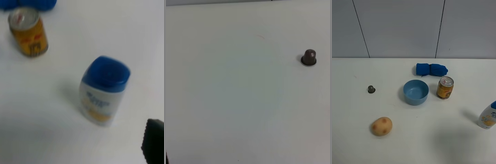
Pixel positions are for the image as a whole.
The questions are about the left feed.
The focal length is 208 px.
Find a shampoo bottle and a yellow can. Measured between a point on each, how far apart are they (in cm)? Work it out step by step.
Shampoo bottle: pixel (103, 90), depth: about 23.9 cm
Yellow can: pixel (28, 31), depth: about 38.5 cm
Gap in the image plane: about 14.8 cm
Depth gap = 38.5 - 23.9 = 14.6 cm
Total distance = sqrt(gap in the image plane^2 + depth gap^2) = sqrt(14.8^2 + 14.6^2) = 20.8 cm
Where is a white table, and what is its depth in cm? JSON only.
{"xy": [32, 113], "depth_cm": 38.8}
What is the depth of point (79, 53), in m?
0.451
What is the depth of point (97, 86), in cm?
24.1
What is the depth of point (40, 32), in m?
0.404
